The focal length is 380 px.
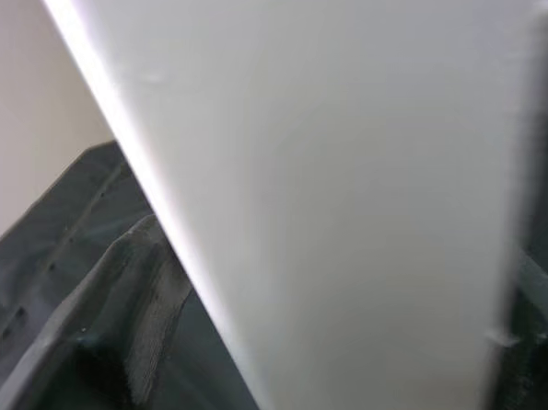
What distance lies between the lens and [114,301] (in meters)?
0.059

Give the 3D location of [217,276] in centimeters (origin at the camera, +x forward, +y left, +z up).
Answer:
(6.1, 0.9, -1.2)

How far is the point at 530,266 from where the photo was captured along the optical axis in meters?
0.066

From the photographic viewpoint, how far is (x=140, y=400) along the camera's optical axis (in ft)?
0.205

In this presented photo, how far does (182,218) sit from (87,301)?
0.065 feet

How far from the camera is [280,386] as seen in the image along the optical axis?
0.221 feet

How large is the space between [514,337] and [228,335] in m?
0.047

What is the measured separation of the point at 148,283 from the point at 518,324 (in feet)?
0.201

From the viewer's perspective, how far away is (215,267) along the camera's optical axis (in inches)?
2.37

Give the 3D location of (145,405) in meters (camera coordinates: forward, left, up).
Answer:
(0.064, 0.022, -0.035)

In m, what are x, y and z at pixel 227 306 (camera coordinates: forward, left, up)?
(0.063, 0.008, -0.017)

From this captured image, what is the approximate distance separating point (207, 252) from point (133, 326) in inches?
0.66

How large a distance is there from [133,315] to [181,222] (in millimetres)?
17

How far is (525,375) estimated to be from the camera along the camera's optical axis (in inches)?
2.37

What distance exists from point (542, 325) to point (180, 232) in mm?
58

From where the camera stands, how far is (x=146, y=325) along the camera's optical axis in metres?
0.062

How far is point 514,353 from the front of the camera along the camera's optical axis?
6.1cm

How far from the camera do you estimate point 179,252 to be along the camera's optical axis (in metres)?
0.062
